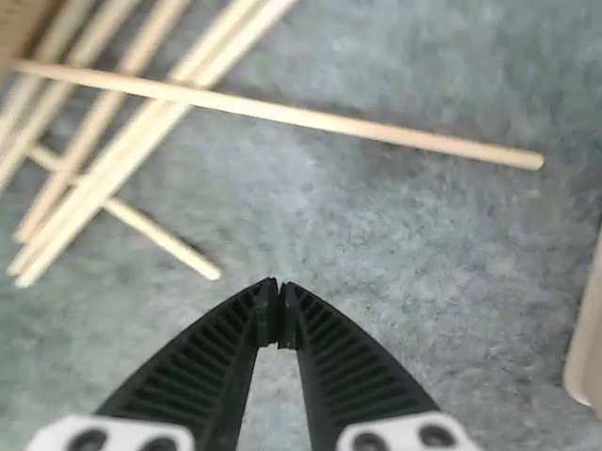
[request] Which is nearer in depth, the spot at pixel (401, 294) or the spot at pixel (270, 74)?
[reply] spot at pixel (270, 74)
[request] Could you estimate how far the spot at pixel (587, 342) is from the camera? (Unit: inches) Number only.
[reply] 7.5
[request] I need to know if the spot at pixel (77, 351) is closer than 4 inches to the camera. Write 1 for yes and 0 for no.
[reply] 0
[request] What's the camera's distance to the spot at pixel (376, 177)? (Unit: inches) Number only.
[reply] 6.7
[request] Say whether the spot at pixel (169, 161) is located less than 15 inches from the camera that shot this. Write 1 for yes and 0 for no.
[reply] 1
